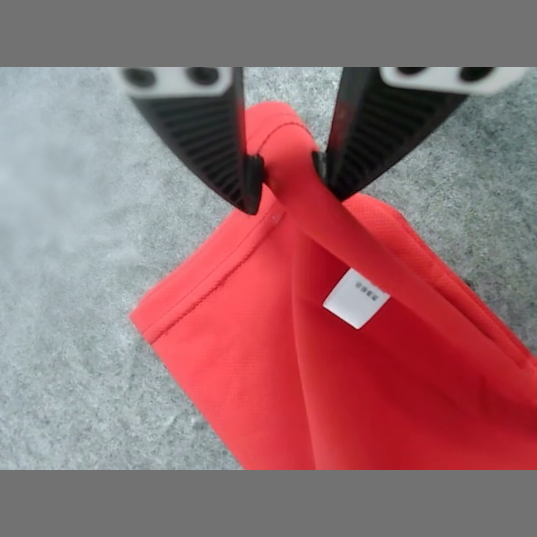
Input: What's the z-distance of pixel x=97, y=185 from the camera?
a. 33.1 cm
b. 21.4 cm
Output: b. 21.4 cm
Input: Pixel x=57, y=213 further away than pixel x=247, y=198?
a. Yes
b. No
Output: a. Yes
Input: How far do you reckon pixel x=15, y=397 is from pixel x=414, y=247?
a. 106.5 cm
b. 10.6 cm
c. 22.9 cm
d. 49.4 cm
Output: c. 22.9 cm
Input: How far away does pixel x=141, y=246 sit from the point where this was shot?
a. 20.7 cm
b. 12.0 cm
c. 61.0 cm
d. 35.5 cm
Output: a. 20.7 cm
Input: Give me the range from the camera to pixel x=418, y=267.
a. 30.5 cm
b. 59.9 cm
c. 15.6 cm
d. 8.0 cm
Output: c. 15.6 cm
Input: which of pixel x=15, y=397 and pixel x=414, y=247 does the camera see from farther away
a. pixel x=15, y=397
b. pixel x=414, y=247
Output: a. pixel x=15, y=397
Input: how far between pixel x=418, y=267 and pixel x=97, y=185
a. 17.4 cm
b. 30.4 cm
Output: a. 17.4 cm
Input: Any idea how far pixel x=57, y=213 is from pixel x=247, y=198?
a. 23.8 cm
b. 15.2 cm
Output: b. 15.2 cm
